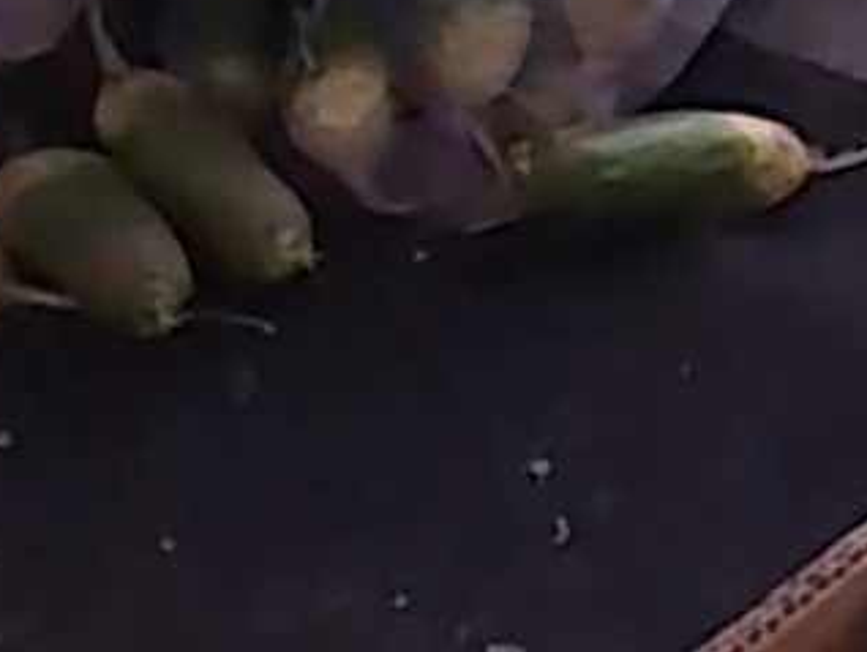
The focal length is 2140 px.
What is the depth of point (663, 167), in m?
1.083
